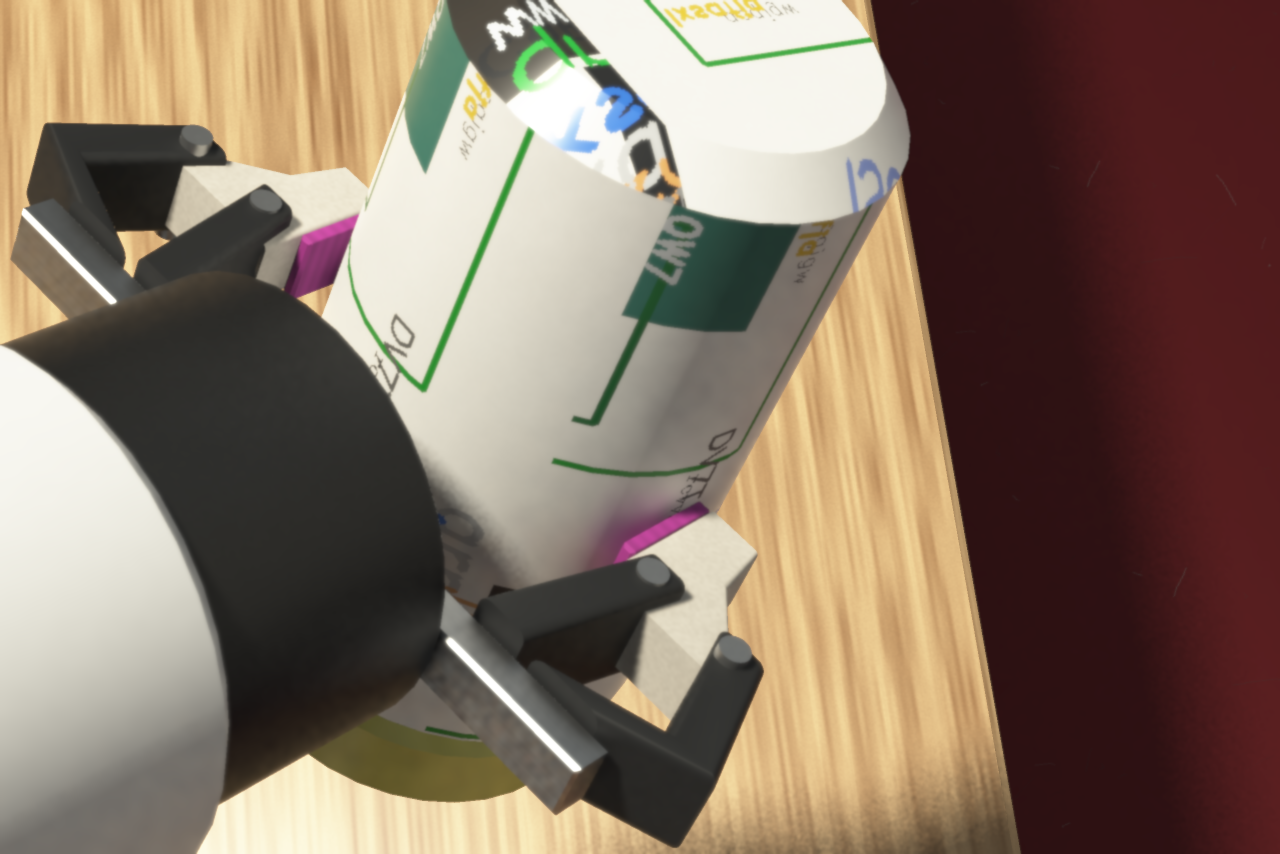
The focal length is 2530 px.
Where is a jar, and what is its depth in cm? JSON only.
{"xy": [598, 285], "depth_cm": 30.9}
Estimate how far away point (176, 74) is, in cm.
65.4
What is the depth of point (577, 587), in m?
0.319
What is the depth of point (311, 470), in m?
0.291
